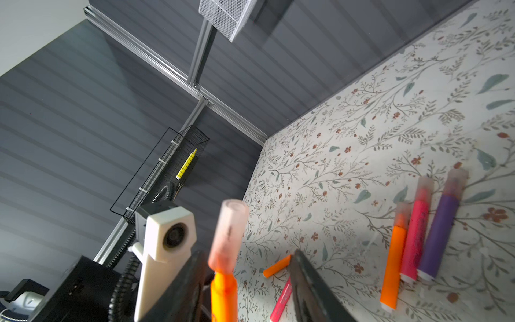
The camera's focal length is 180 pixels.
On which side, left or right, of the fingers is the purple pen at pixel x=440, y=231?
Going by the photo, right.
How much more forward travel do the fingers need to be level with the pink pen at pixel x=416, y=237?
About 9.7 cm.
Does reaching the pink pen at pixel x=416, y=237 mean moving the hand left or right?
right
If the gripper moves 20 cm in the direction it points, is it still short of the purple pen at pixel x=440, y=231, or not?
no
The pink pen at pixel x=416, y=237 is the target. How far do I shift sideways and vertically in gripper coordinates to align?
You'd move 21.5 cm right and 9.9 cm down.
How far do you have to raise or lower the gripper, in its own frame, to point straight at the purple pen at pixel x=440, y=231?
Move the gripper 8.1 cm down.
